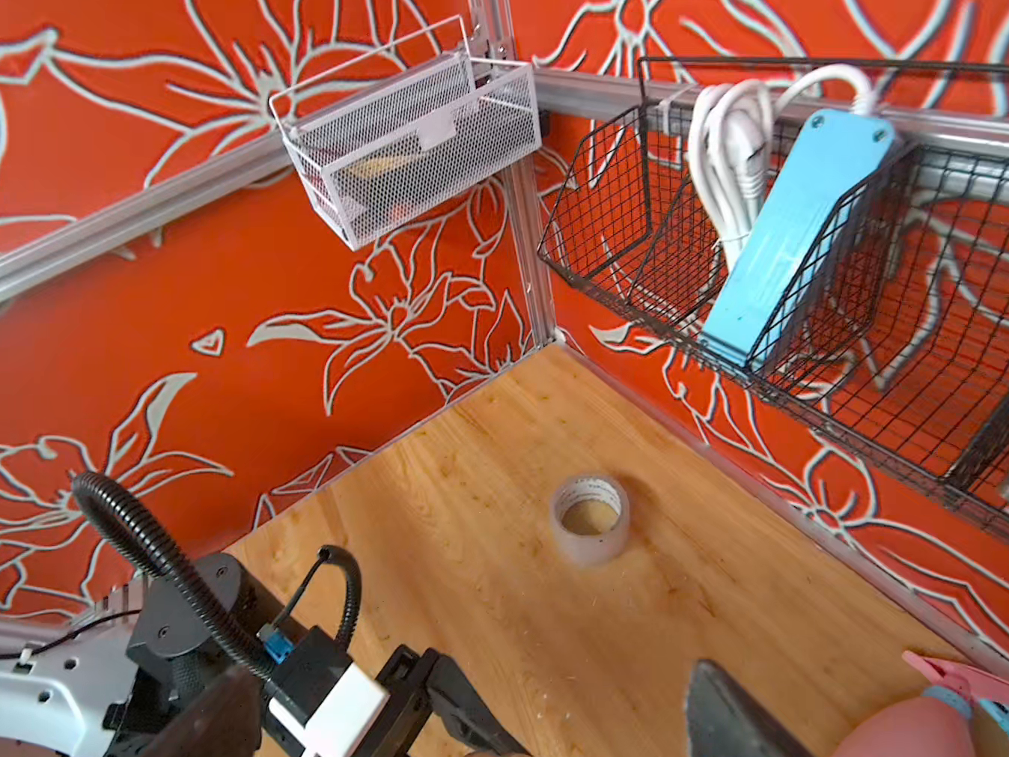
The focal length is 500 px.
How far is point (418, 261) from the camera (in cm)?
75.1
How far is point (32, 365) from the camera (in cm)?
57.2
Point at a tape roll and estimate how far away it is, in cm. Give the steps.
Position in the image: (586, 549)
Opposite edges: (589, 475), (589, 565)
Size in pixels = 565 - 475 = 90 px
Physical size ≈ 10.3 cm
Depth = focal length · physical size / size in pixels = 500 · 10.3 / 90 = 57.2 cm
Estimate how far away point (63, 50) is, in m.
0.467
